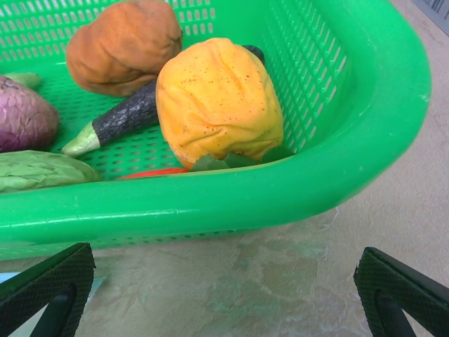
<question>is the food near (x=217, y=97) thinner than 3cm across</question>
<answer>No.</answer>
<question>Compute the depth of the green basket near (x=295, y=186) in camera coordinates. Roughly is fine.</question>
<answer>Approximately 7cm.</answer>
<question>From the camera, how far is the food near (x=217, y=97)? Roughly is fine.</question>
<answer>Approximately 13cm.</answer>
